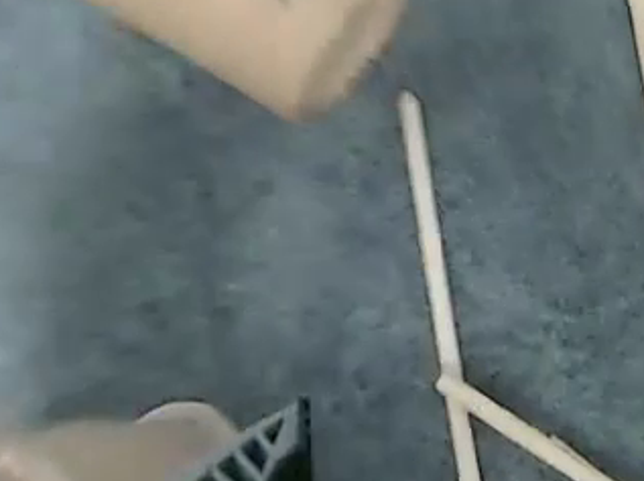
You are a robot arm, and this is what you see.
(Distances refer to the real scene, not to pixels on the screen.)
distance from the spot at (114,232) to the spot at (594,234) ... 135 millimetres
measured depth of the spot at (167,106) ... 272 millimetres
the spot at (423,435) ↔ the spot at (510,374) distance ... 29 millimetres
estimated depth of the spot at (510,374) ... 242 millimetres
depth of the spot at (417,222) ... 250 millimetres
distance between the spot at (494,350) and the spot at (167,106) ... 117 millimetres
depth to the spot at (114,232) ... 270 millimetres
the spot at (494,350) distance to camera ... 244 millimetres
